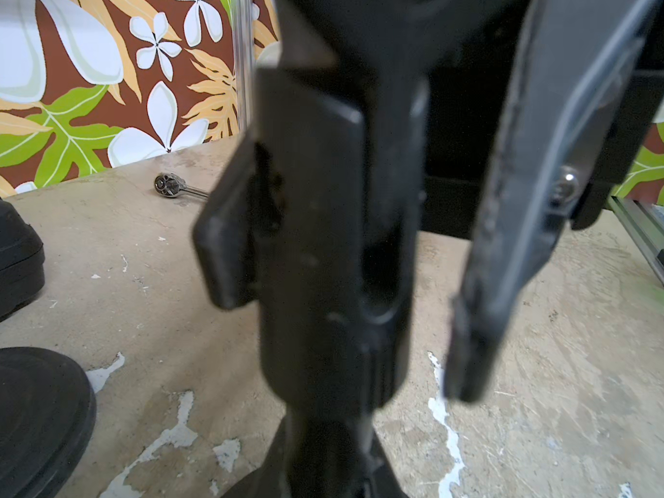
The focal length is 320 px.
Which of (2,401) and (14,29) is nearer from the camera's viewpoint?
(2,401)

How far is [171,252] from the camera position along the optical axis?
0.313 m

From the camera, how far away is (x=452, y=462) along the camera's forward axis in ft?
0.564

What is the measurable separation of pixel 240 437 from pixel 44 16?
0.548 meters

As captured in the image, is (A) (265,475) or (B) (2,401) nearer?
(A) (265,475)

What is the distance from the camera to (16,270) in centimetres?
22.0

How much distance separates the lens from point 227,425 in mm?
178

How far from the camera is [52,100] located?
442 millimetres

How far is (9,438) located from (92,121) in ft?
1.610

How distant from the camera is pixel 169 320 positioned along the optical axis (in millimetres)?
239

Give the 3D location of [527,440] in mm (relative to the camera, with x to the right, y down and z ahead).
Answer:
(111, 102, 186)

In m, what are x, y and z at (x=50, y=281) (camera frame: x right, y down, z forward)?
(-0.233, 0.026, 0.265)

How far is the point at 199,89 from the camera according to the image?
661 millimetres

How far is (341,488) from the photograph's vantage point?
0.195 ft

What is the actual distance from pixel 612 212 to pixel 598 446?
0.436 m

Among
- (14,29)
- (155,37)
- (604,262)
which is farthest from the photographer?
(155,37)

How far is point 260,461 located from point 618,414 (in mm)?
221

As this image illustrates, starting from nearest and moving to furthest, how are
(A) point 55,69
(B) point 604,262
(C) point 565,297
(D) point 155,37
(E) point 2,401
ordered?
(E) point 2,401, (C) point 565,297, (B) point 604,262, (A) point 55,69, (D) point 155,37

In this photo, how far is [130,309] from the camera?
246 millimetres

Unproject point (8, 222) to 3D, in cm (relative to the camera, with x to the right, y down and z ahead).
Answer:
(-21.6, -1.6, 21.3)

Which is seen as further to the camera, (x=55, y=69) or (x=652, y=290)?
(x=55, y=69)

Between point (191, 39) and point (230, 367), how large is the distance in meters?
0.635

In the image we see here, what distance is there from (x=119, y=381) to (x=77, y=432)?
0.127ft
